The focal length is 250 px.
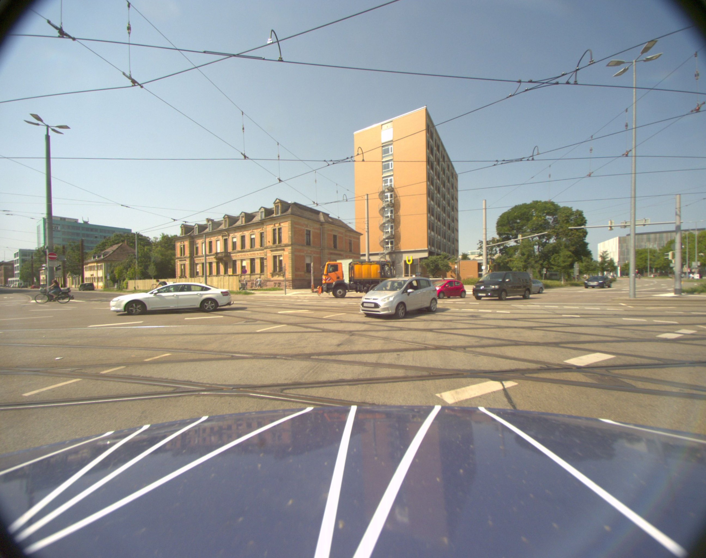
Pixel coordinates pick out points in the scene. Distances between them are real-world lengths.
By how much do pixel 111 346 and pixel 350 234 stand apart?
4473 cm

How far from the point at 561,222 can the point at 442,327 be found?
231ft

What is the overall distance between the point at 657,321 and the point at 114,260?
306ft

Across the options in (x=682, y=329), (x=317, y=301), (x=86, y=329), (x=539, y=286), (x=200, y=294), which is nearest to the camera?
(x=682, y=329)

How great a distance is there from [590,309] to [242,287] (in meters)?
35.4

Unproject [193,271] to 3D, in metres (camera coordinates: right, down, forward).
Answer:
(-33.83, -2.20, 52.01)

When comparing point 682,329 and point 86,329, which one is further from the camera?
point 86,329

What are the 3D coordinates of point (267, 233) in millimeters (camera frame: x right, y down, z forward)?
(-13521, -7443, 38725)

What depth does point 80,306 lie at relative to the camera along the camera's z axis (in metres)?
16.9

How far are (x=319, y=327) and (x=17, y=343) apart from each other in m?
8.25

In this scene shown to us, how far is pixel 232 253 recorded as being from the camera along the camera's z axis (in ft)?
148

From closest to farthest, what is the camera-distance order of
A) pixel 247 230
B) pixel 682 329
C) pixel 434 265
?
pixel 682 329 < pixel 247 230 < pixel 434 265

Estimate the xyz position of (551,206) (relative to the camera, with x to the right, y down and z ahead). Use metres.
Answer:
(45.62, -17.32, 57.39)

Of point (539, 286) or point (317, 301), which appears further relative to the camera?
point (539, 286)

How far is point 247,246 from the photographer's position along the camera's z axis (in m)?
42.6

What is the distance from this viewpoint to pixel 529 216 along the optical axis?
6579cm

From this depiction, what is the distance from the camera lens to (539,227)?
181 feet

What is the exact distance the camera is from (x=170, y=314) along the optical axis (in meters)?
12.1

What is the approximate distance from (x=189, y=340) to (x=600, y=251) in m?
72.8

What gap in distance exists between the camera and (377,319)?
31.5 feet

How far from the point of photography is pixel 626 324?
25.6 feet

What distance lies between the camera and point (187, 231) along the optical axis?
2099 inches

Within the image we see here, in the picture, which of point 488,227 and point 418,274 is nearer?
point 488,227
